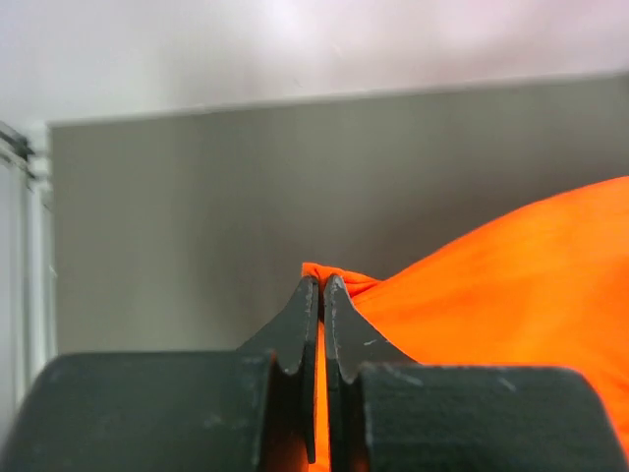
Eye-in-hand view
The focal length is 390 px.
Ranking the spot at pixel (143, 96) and the spot at pixel (110, 29) by depth, the farther comes out as the spot at pixel (143, 96).
The direct distance between the spot at pixel (212, 295) and the spot at pixel (420, 73) works out to 13.9 inches.
Ranking the spot at pixel (470, 384) and the spot at pixel (420, 73) by depth, the farther comes out as the spot at pixel (420, 73).
The estimated depth of the spot at pixel (212, 295) from the camera is 16.5 inches.
